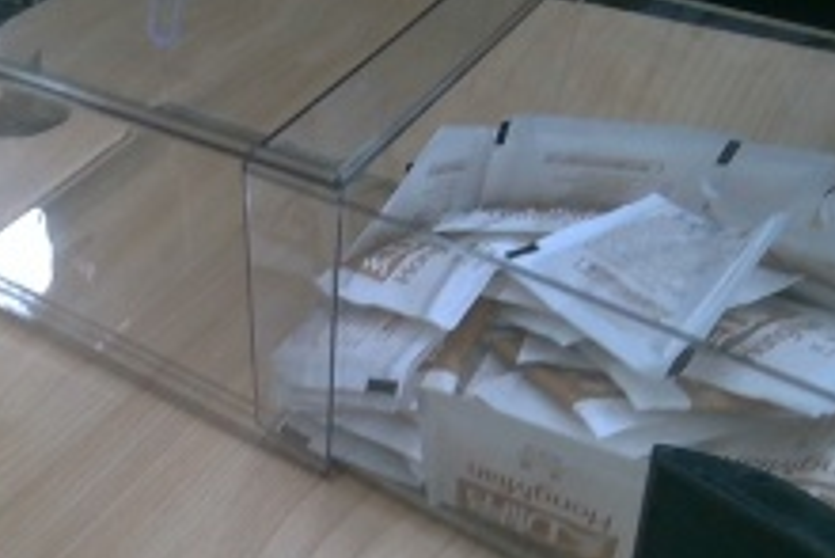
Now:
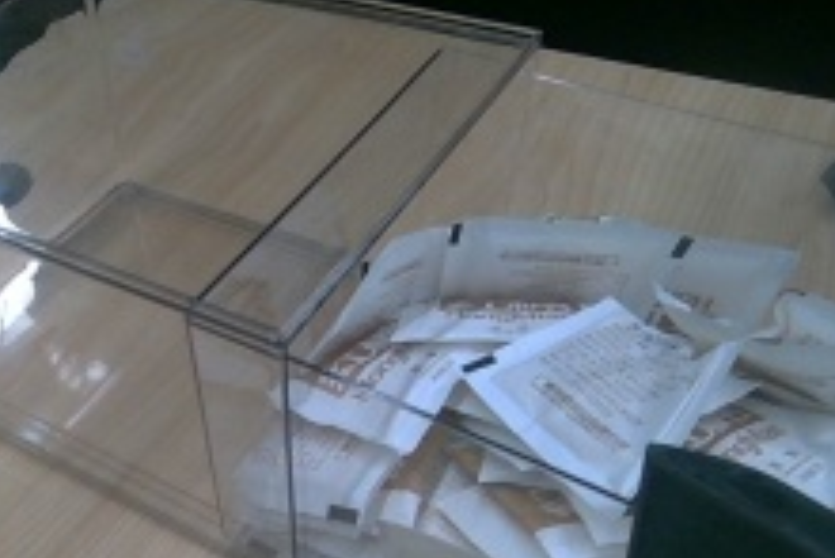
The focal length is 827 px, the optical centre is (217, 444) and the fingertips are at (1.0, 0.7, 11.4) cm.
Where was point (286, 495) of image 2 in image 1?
[325, 372]
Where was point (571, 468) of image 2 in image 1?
[612, 339]
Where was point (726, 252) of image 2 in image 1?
[773, 158]
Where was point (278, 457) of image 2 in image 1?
[319, 336]
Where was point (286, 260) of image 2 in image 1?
[354, 109]
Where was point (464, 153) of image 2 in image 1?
[511, 56]
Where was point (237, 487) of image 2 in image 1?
[275, 369]
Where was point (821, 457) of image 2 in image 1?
out of view
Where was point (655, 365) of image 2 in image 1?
[700, 247]
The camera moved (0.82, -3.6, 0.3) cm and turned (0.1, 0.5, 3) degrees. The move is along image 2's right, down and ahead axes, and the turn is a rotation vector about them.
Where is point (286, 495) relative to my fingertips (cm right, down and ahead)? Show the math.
In image 1: (325, 372)
Lens distortion: small
Without the rotation = (325, 372) rotated by (-0.1, -0.5, -3) degrees = (314, 368)
Disparity in y = 368 − 495 = -127 px
Pixels from centre = 368 − 444 = -76 px
Depth = (focal length × move down − pixels from centre × move ahead) / disparity = (827 × (-3.6) − (-76) × 0.3) / (-127) = (-2977.2 − (-22.8)) / (-127) = -2954.4 / (-127) = 23.3 cm
Right of the camera = (x − centre x) × depth / focal length = (286 − 217) × 23.3 / 827 = 1.9 cm
Down from the camera = (y − centre y) × depth / focal length = (495 − 444) × 23.3 / 827 = 1.4 cm
Offset = (right, down, depth) − fingertips = (1.9, 1.4, 23.3) − (1.0, 0.7, 11.4) = (0.9, 0.7, 11.9) cm
If I closed now, would that point be between the fingertips? no
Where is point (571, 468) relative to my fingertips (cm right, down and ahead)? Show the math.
In image 1: (612, 339)
Lens distortion: small
Without the rotation = (612, 339) rotated by (-0.1, -0.5, -3) degrees = (597, 321)
Disparity in y = 321 − 468 = -147 px
Pixels from centre = 321 − 444 = -123 px
Depth = (focal length × move down − pixels from centre × move ahead) / disparity = (827 × (-3.6) − (-123) × 0.3) / (-147) = (-2977.2 − (-36.9)) / (-147) = -2940.3 / (-147) = 20.0 cm
Right of the camera = (x − centre x) × depth / focal length = (571 − 217) × 20.0 / 827 = 8.6 cm
Down from the camera = (y − centre y) × depth / focal length = (468 − 444) × 20.0 / 827 = 0.6 cm
Offset = (right, down, depth) − fingertips = (8.6, 0.6, 20.0) − (1.0, 0.7, 11.4) = (7.6, -0.1, 8.6) cm
If I closed now, would that point be between the fingertips? no
